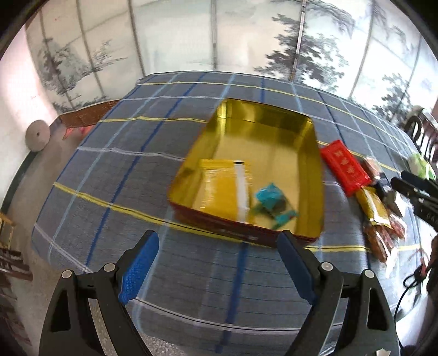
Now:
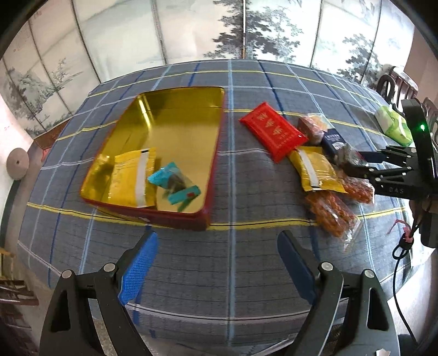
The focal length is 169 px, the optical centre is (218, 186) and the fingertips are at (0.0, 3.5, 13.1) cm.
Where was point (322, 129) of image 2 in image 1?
[377, 173]
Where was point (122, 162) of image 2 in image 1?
[211, 169]
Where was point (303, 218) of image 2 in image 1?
[364, 246]
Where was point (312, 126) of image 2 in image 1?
[372, 169]
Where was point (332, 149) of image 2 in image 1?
[383, 191]
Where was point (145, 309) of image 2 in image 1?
[241, 329]
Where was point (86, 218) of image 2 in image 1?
[155, 223]
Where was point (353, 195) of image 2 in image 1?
[394, 231]
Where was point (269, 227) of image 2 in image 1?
[344, 252]
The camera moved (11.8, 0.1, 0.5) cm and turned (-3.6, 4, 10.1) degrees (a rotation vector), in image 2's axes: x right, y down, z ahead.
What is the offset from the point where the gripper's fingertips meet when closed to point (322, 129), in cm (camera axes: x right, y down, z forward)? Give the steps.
Same point in image 1: (377, 173)
Lens distortion: too large to triangulate
Depth by eye ≈ 24.9 cm
Right of the camera ≈ 18.7 cm
Down from the camera ≈ -10.2 cm
From the fingertips = (right, down, depth) - fingertips = (18.7, -10.2, 24.9) - (0.0, 3.5, 13.1) = (18.7, -13.7, 11.8) cm
If I closed now, would that point be between the fingertips? no
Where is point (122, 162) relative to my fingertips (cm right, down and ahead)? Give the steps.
Same point in image 1: (211, 169)
Lens distortion: too large to triangulate
Depth by eye ≈ 22.5 cm
Right of the camera ≈ -14.6 cm
Down from the camera ≈ -3.6 cm
From the fingertips = (right, down, depth) - fingertips = (-14.6, -3.6, 22.5) - (0.0, 3.5, 13.1) = (-14.6, -7.1, 9.4) cm
If I closed now, would that point be between the fingertips? no
